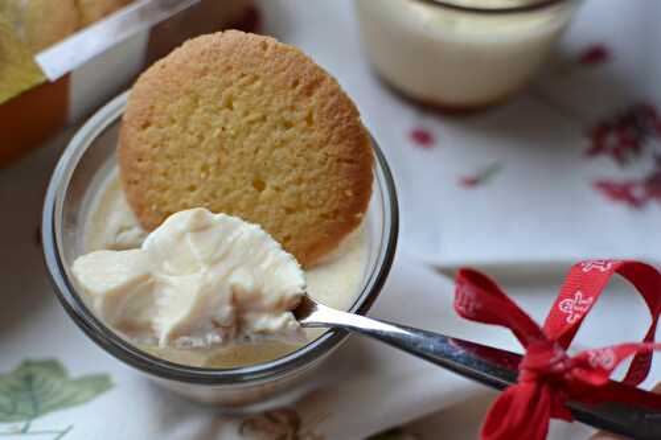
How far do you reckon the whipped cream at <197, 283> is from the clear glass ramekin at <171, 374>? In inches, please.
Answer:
1.0 in
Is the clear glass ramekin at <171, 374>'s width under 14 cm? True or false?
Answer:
True
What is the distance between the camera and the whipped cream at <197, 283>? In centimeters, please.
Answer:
29.1 cm
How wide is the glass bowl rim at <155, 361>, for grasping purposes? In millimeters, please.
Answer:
78 mm
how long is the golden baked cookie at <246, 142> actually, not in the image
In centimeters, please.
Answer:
6.1 cm
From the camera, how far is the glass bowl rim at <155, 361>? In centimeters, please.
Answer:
30.5 cm
